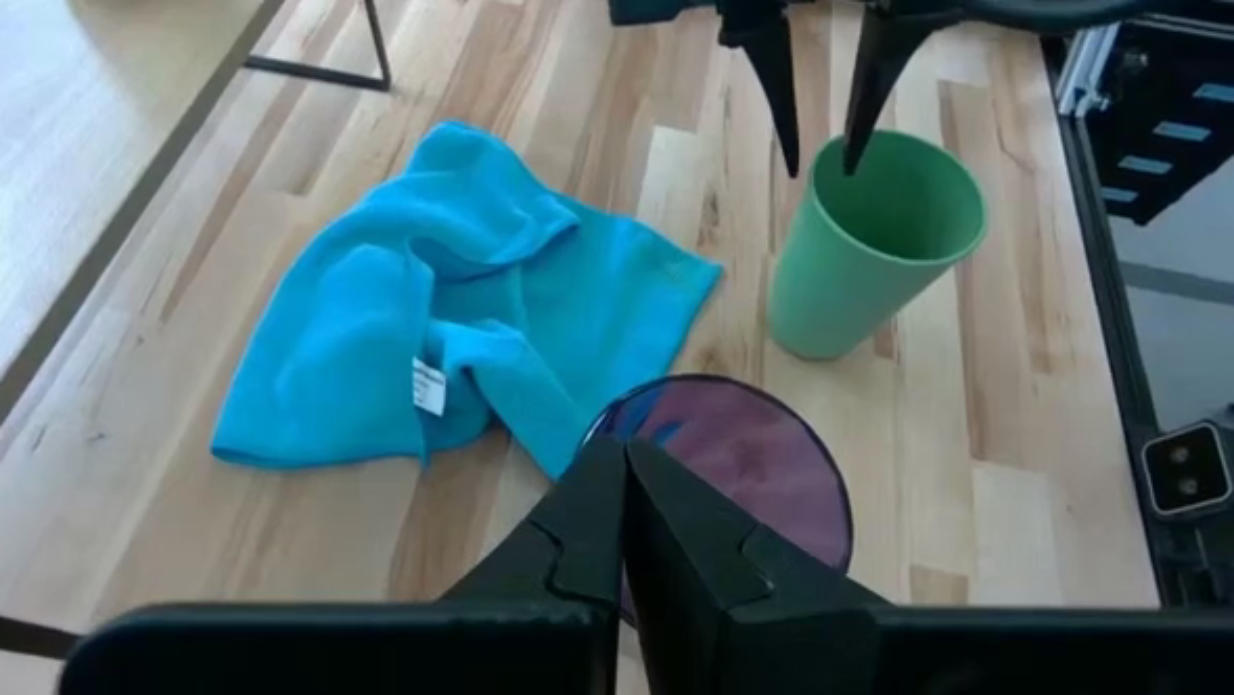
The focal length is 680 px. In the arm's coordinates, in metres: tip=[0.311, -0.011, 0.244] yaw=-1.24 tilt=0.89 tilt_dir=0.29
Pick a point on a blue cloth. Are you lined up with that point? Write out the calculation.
Blue cloth: at (473, 275)
Spot straight below the gripper: (568, 663)
Error right in the image ≈ -0.058 m
Error up in the image ≈ 0.211 m
Image right, in the arm's axes = (cos(yaw), sin(yaw)) = (cos(-1.24), sin(-1.24)) = (0.325, -0.946)
Image up, in the arm's axes = (-sin(yaw), cos(yaw)) = (0.946, 0.325)
Move = error right × image right + error up × image up = -0.058 × (0.325, -0.946) + 0.211 × (0.946, 0.325) = (0.181, 0.123) m
New position = tip + move = (0.311, -0.011) + (0.181, 0.123) = (0.492, 0.112) m
Length of the move = √(0.181² + 0.123²) = 0.219 m
Lined up (within 0.02 m)? 0.219 ≥ 0.02, so no
